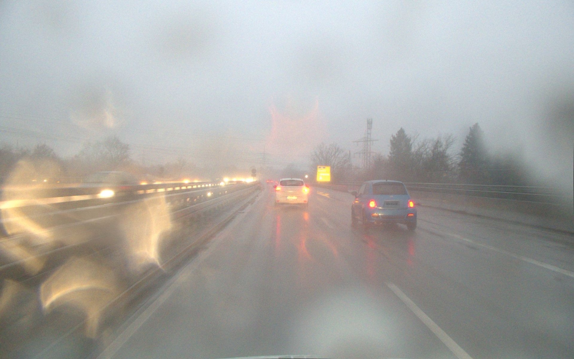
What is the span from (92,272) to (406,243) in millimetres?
9022

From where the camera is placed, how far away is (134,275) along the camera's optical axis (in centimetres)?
705

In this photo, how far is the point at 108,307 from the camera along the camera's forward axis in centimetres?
541

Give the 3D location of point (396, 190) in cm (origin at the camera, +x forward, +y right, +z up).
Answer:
(1373, 297, -38)

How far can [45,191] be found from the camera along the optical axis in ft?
26.6

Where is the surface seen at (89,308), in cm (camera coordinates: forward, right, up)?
(535, -224, -139)

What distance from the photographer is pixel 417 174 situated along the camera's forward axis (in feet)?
45.3

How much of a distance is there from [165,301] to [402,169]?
364 inches

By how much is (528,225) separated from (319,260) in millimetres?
10997

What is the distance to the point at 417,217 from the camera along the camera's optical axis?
1368cm

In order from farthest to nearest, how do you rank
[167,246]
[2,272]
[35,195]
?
[167,246] → [35,195] → [2,272]

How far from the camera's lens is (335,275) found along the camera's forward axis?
25.4 feet

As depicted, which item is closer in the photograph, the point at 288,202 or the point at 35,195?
the point at 35,195

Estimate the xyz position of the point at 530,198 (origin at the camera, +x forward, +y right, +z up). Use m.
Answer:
(21.38, 10.59, -0.94)

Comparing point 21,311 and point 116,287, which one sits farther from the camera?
point 116,287

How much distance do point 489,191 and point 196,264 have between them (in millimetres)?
20613

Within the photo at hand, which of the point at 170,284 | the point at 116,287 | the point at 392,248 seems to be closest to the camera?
the point at 116,287

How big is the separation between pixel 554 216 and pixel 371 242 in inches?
272

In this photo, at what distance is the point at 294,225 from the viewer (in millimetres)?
23358

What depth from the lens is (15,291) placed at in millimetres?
4388

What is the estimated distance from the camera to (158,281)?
687cm

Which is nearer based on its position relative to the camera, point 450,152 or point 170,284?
point 170,284

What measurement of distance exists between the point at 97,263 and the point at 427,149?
9.55 meters
